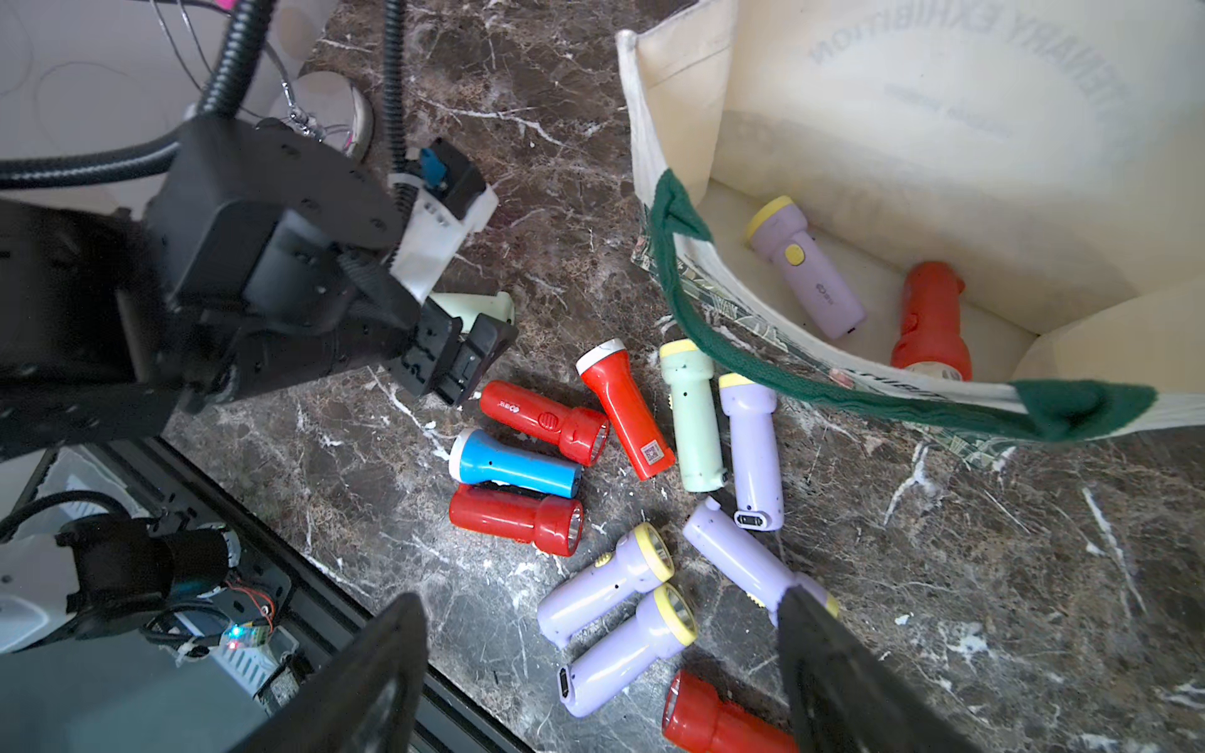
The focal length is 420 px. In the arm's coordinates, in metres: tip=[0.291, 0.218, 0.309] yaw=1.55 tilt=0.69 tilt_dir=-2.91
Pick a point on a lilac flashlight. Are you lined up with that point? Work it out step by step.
Lilac flashlight: at (659, 631)
Spot straight below the gripper: (666, 502)
Error right in the picture ≈ -0.006 m
Error up in the picture ≈ -0.088 m
Picture right, in the arm's axes = (cos(yaw), sin(yaw)) = (cos(1.55), sin(1.55)) = (0.021, 1.000)
Picture up, in the arm's axes = (-sin(yaw), cos(yaw)) = (-1.000, 0.021)
Move = error right * picture right + error up * picture up = -0.006 * (0.021, 1.000) + (-0.088) * (-1.000, 0.021) = (0.088, -0.008) m
Target = tip + move = (0.291, 0.218) + (0.088, -0.008) = (0.379, 0.210) m
Length of the move = sqrt(0.088^2 + (-0.008)^2) = 0.088 m
Lined up (within 0.02 m)? 0.088 >= 0.02, so no
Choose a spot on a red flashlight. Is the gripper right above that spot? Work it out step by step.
Red flashlight: at (705, 725)
Spot straight below the gripper: (666, 502)
Error right in the picture ≈ 0.027 m
Error up in the picture ≈ -0.145 m
Picture right, in the arm's axes = (cos(yaw), sin(yaw)) = (cos(1.55), sin(1.55)) = (0.021, 1.000)
Picture up, in the arm's axes = (-sin(yaw), cos(yaw)) = (-1.000, 0.021)
Move = error right * picture right + error up * picture up = 0.027 * (0.021, 1.000) + (-0.145) * (-1.000, 0.021) = (0.146, 0.024) m
Target = tip + move = (0.291, 0.218) + (0.146, 0.024) = (0.437, 0.242) m
Length of the move = sqrt(0.146^2 + 0.024^2) = 0.148 m
Lined up (within 0.02 m)? 0.148 >= 0.02, so no
